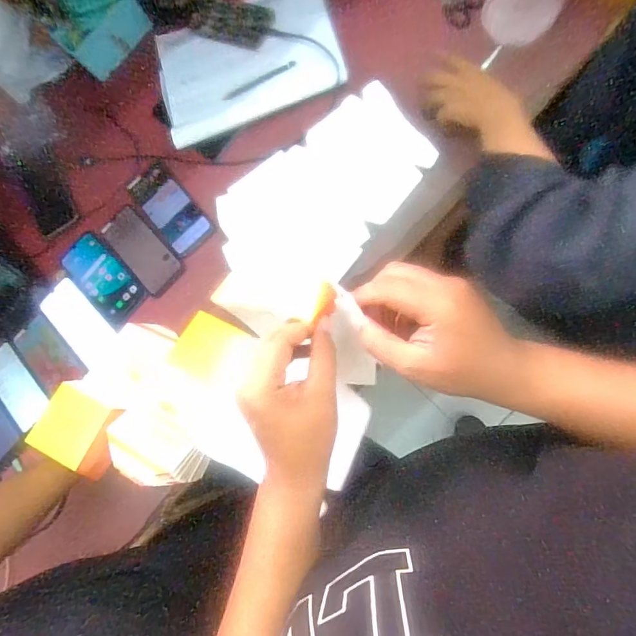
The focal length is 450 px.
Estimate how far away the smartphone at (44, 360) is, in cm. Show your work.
Edges: (33, 318), (79, 379)
Actual size parallel to the image plane ≈ 12.9 cm
Size in the image = √((79 − 33)² + (379 − 318)²) = 76 px
Distance from the camera = focal length × actual size ÷ size in the image = 450 × 12.9 ÷ 76 = 76.4 cm
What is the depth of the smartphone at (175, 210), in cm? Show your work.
Edges: (141, 174), (199, 245)
Actual size parallel to the image plane ≈ 15.3 cm
Size in the image = √((199 − 141)² + (245 − 174)²) = 92 px
Distance from the camera = focal length × actual size ÷ size in the image = 450 × 15.3 ÷ 92 = 74.8 cm
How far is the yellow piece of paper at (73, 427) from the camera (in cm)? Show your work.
Edges: (82, 380), (39, 452)
Actual size parallel to the image plane ≈ 11.5 cm
Size in the image = √((82 − 39)² + (452 − 380)²) = 84 px
Distance from the camera = focal length × actual size ÷ size in the image = 450 × 11.5 ÷ 84 = 61.6 cm
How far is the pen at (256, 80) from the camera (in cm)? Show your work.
Edges: (223, 99), (296, 62)
Actual size parallel to the image plane ≈ 13.5 cm
Size in the image = √((296 − 223)² + (99 − 62)²) = 82 px
Distance from the camera = focal length × actual size ÷ size in the image = 450 × 13.5 ÷ 82 = 74.1 cm
